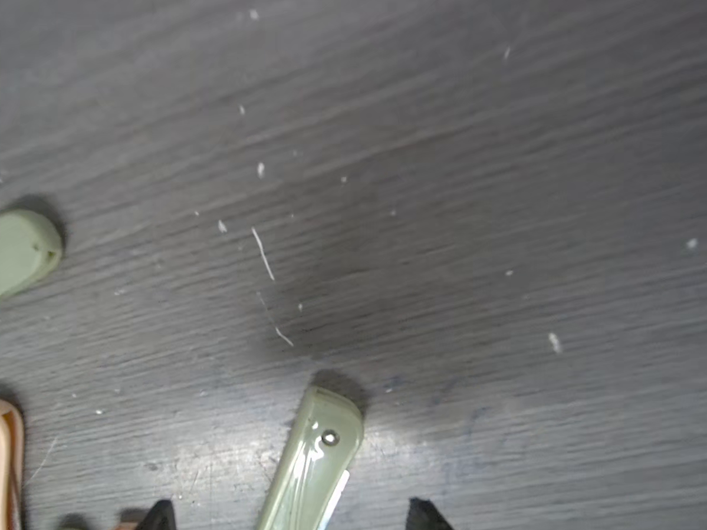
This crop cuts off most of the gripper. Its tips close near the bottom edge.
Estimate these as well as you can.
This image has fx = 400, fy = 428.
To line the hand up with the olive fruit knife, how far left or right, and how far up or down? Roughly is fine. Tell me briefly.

Just 4 mm left and 42 mm down.

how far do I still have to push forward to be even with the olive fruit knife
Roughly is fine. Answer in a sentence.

The olive fruit knife is 30 mm ahead.

